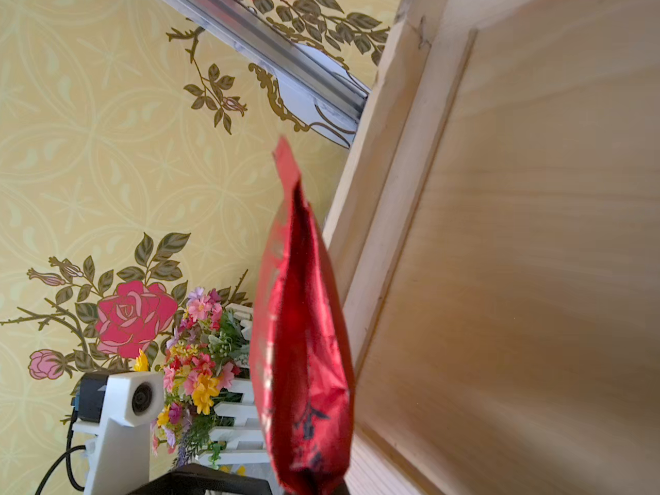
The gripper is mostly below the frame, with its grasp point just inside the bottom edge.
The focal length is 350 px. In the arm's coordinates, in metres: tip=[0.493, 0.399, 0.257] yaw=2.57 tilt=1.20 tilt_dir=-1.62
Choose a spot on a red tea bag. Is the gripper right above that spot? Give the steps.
Red tea bag: at (296, 294)
Going straight down, the gripper lands at: (383, 493)
Gap right in the picture ≈ 0.027 m, after correcting for the viewing angle (in raw pixels, the point is left of the landing spot)
Gap up in the picture ≈ 0.038 m
Picture right, in the arm's axes = (cos(yaw), sin(yaw)) = (cos(2.57), sin(2.57)) = (-0.841, 0.541)
Picture up, in the arm's axes = (-sin(yaw), cos(yaw)) = (-0.541, -0.841)
Move = gap right · picture right + gap up · picture up = 0.027 · (-0.841, 0.541) + 0.038 · (-0.541, -0.841) = (-0.043, -0.017) m
Goal = tip + move = (0.493, 0.399) + (-0.043, -0.017) = (0.450, 0.382) m
Distance to move = √((-0.043)² + (-0.017)²) = 0.046 m
Lined up (within 0.02 m)? 0.046 ≥ 0.02, so no
